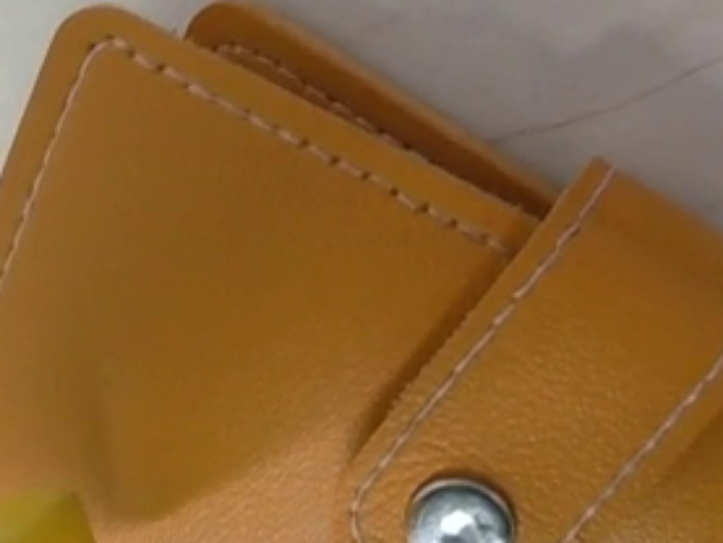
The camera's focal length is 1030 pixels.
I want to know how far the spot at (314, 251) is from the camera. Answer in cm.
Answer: 10 centimeters
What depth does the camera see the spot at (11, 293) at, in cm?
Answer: 11 centimeters
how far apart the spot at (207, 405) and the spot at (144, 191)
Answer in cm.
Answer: 2 centimeters
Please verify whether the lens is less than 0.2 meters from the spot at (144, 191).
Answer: yes
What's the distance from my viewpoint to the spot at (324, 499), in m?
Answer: 0.10 meters
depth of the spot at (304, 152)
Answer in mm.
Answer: 95 millimeters
